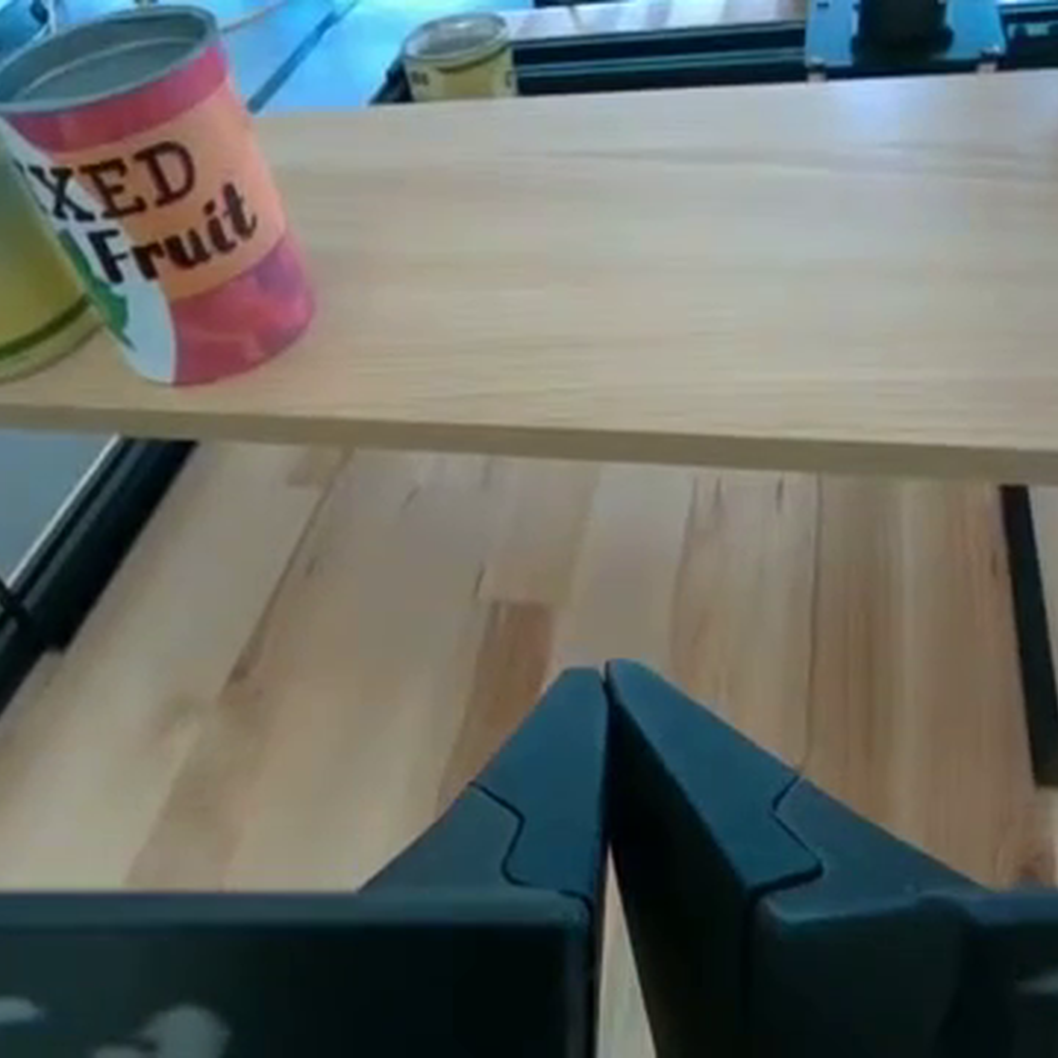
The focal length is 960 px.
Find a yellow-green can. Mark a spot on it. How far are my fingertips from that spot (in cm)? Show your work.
Where the fingertips would meet: at (597, 705), depth ≈ 11.0 cm
Yellow-green can: at (456, 54), depth ≈ 56.8 cm
Ahead = object depth - fingertip depth = 56.8 - 11.0 = 45.8 cm
Right of the fingertips ≈ -4.1 cm
Down from the fingertips ≈ -30.9 cm
Total distance = √(ahead² + right² + down²) = √(45.8² + (-4.1)² + (-30.9)²) = 55.4 cm
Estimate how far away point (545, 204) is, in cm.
32.5
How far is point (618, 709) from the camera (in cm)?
9.2
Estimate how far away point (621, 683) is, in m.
0.100
